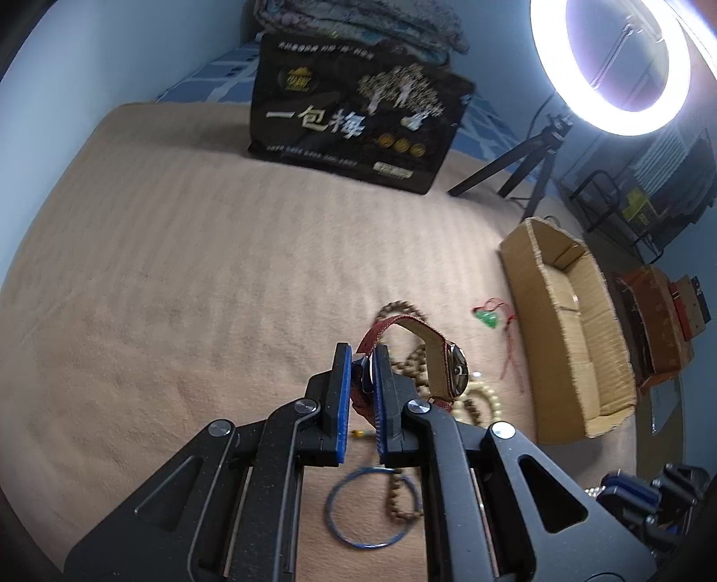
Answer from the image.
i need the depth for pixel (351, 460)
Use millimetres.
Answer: About 168 millimetres from the camera.
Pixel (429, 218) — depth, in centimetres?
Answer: About 32.4 centimetres.
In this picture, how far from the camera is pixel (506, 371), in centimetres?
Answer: Estimated at 24.2 centimetres.
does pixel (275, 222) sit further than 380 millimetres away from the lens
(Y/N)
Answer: N.
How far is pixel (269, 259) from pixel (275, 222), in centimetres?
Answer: My estimate is 4.3 centimetres.
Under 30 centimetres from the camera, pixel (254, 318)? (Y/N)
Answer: Y.
